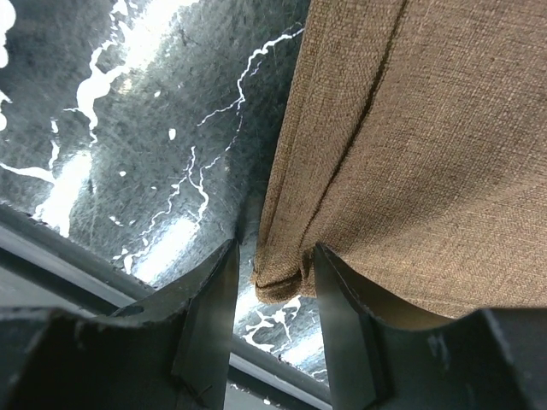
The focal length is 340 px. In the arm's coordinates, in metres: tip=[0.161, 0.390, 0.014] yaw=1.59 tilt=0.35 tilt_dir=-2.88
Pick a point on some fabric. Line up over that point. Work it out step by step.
Fabric: at (411, 160)
Spot straight below the gripper: (272, 252)
Error right in the image ≈ 0.051 m
Error up in the image ≈ 0.046 m
Image right, in the arm's axes = (cos(yaw), sin(yaw)) = (cos(1.59), sin(1.59)) = (-0.019, 1.000)
Image up, in the arm's axes = (-sin(yaw), cos(yaw)) = (-1.000, -0.019)
Move = error right * image right + error up * image up = 0.051 * (-0.019, 1.000) + 0.046 * (-1.000, -0.019) = (-0.047, 0.050) m
Target = tip + move = (0.161, 0.390) + (-0.047, 0.050) = (0.114, 0.440) m
Length of the move = sqrt((-0.047)^2 + 0.050^2) = 0.069 m
Lined up before moving (within 0.02 m)? 0.069 >= 0.02, so no
